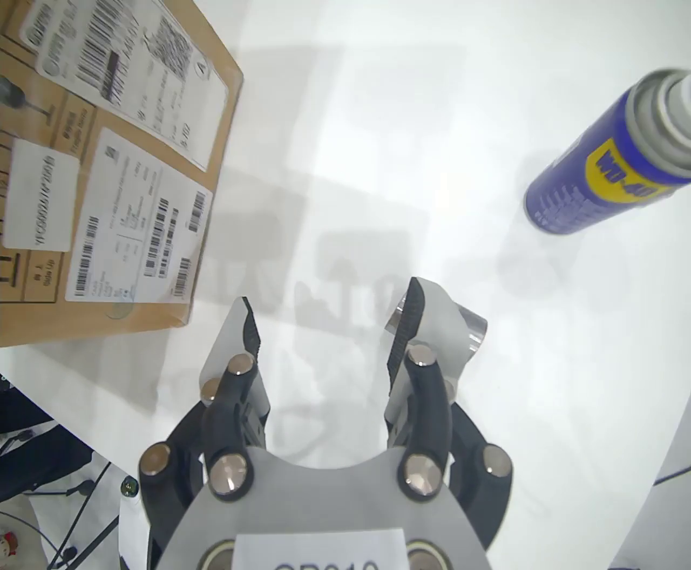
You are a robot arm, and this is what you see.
Point column 321, row 430 closer than 11 centimetres to the lens? Return a boolean.
False
Which is the more faraway one, point column 416, row 87 or point column 167, row 386?
point column 167, row 386
From where this photo was taken, how far away is point column 249, row 279? Use centimetres. Number only.
21.9
Of point column 498, row 481 and point column 508, row 386, which one is farther from the camera?
point column 508, row 386
Check whether the distance from the camera to point column 581, row 163 is below 4.7 centimetres. Return a boolean.
False
Taking depth into account, what's the distance between point column 416, row 87 and point column 167, row 386? Use centimetres. Number only.
32.8
